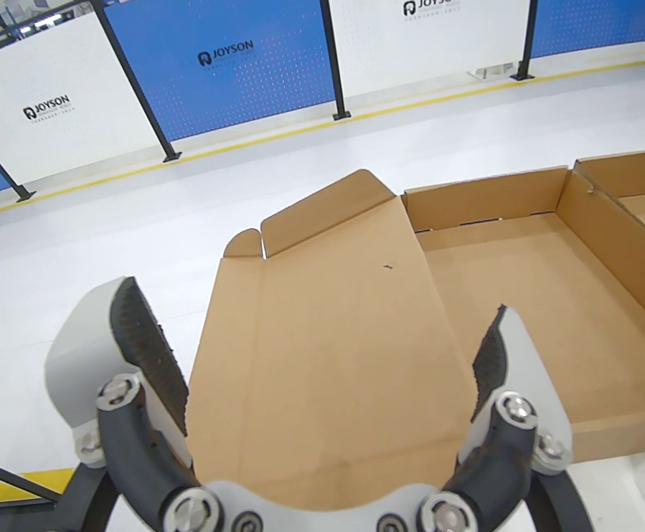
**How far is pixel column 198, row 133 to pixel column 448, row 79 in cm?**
217 cm.

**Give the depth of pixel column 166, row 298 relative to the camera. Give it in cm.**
162 cm.

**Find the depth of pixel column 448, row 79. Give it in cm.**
285 cm.

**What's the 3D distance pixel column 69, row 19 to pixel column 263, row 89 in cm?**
161 cm.

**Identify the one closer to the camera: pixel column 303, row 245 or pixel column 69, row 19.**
Pixel column 303, row 245.

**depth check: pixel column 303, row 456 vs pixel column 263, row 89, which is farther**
Pixel column 263, row 89.

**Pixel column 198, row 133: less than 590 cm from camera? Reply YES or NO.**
YES.

